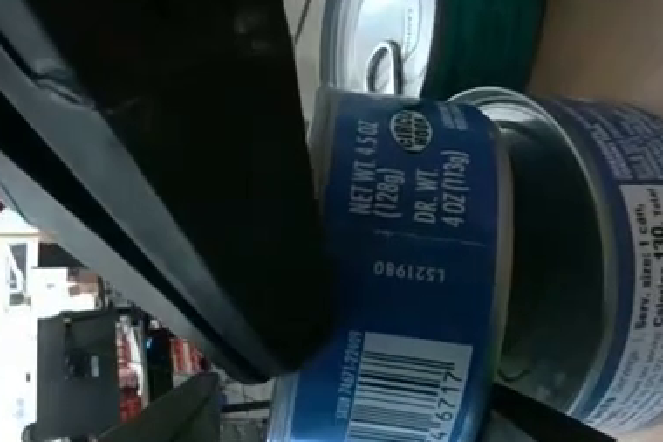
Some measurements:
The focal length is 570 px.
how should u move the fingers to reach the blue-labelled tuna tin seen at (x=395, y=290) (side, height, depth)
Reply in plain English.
Roughly 0in to the right, 1in up and 1in back.
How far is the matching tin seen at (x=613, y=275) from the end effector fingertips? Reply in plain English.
Roughly 2in.
